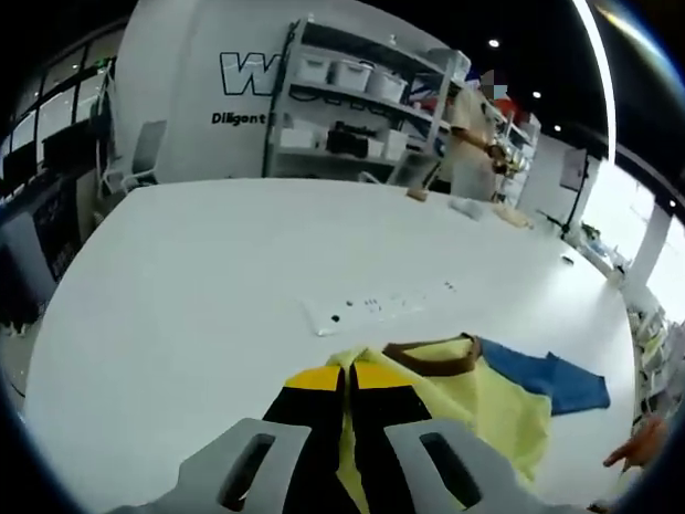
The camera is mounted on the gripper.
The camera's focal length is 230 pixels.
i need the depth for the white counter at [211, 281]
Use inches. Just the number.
11.2

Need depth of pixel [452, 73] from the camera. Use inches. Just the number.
68.3

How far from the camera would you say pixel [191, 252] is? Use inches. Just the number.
12.8

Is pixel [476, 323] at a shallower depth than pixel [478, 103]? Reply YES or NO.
YES

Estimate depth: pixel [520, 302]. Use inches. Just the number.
15.1

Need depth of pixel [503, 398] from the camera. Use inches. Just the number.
7.5

